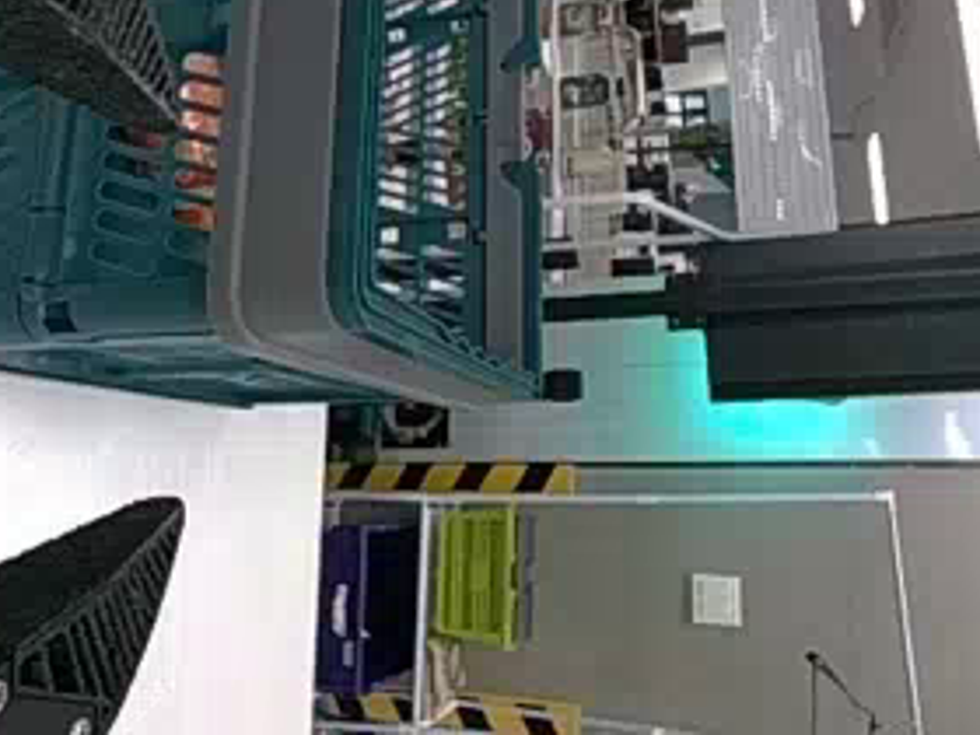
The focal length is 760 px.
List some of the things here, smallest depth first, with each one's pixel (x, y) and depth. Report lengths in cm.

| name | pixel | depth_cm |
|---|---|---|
| lime green crate | [477, 551] | 188.6 |
| dark blue crate | [369, 575] | 188.7 |

